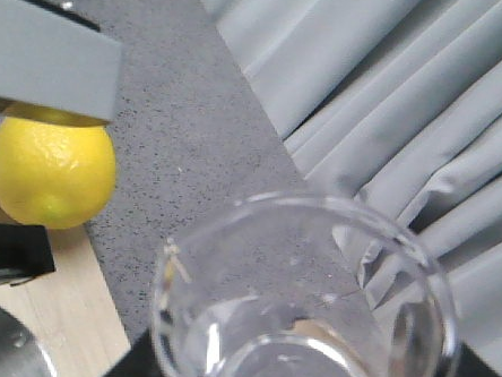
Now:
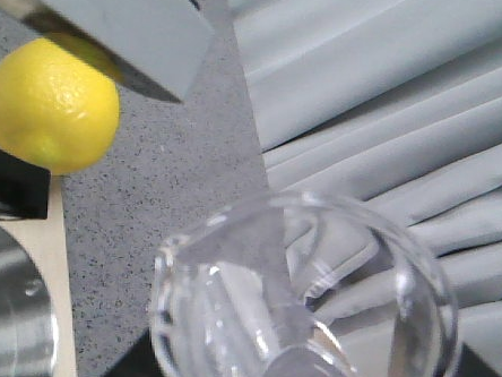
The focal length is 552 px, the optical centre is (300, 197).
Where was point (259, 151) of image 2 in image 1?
[279, 140]
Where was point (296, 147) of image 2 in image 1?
[313, 124]
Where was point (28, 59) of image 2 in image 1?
[11, 130]
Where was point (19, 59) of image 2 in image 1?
[4, 132]
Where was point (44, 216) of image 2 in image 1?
[52, 269]
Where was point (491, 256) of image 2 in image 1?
out of view
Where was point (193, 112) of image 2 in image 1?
[201, 125]
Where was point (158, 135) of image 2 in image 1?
[172, 157]
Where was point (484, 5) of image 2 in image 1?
out of view
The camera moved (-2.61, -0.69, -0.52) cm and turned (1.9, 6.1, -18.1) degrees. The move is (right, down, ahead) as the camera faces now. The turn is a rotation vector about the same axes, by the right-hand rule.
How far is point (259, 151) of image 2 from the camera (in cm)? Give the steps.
Same point in image 1: (279, 140)
Lens distortion: small
Corrected for the turn = (279, 140) rotated by (-1.9, -6.1, 18.1) degrees = (237, 145)
Shift in x = 237 - 259 = -22 px
Pixels from centre = 237 - 300 = -63 px
Depth = (focal length · move right - pixels from centre · move ahead) / shift = (552 · (-2.61) - (-63) · (-0.52)) / (-22) = (-1440.72 - 32.76) / (-22) = -1473.48 / (-22) = 67.0 cm
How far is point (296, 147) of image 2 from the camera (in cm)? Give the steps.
Same point in image 1: (313, 124)
Lens distortion: small
Corrected for the turn = (313, 124) rotated by (-1.9, -6.1, 18.1) degrees = (274, 141)
Shift in x = 274 - 296 = -22 px
Pixels from centre = 274 - 300 = -26 px
Depth = (focal length · move right - pixels from centre · move ahead) / shift = (552 · (-2.61) - (-26) · (-0.52)) / (-22) = (-1440.72 - 13.52) / (-22) = -1454.24 / (-22) = 66.1 cm
